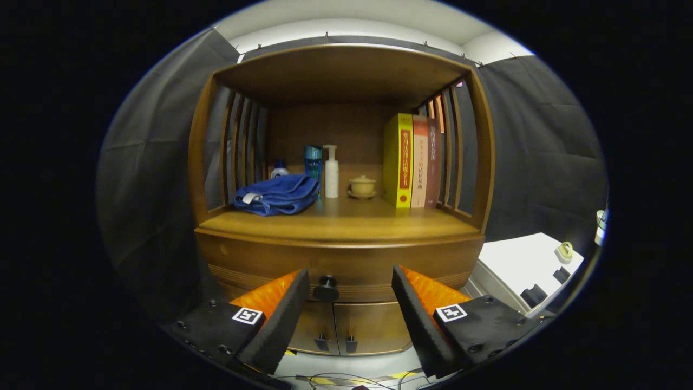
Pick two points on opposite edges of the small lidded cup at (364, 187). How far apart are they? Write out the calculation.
Actual size: about 8.9 cm
Edges: (347, 187), (375, 187)
Apparent size = 375 - 347 = 28 px
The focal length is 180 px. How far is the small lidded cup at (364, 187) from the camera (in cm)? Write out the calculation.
Distance = focal length * actual size / apparent size = 180 * 8.9 / 28 = 57.2 cm
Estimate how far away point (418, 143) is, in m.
0.434
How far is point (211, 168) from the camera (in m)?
0.796
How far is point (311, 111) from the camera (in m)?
0.581
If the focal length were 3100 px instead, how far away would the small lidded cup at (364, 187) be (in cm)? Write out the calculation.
Distance = focal length * actual size / apparent size = 3100 * 8.9 / 28 = 985.4 cm
